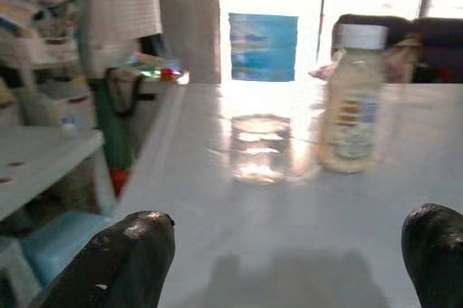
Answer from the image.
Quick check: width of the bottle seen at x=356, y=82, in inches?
About 1.8 inches, judging by the image.
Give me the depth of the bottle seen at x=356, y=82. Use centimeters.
Roughly 33.4 centimeters from the viewpoint.
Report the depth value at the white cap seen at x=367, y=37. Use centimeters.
Roughly 32.5 centimeters from the viewpoint.
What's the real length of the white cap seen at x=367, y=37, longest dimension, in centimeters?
I'd put the white cap seen at x=367, y=37 at 4.2 centimeters.
